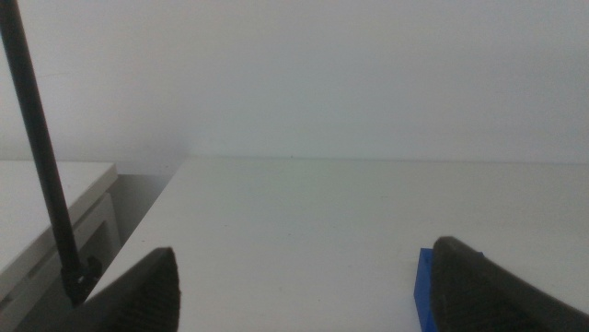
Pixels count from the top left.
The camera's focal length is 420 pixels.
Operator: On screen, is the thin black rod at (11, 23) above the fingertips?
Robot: yes
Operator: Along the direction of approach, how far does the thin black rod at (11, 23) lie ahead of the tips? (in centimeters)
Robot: 29.1 centimeters
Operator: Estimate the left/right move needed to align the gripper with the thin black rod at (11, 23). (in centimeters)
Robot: 25.5 centimeters left
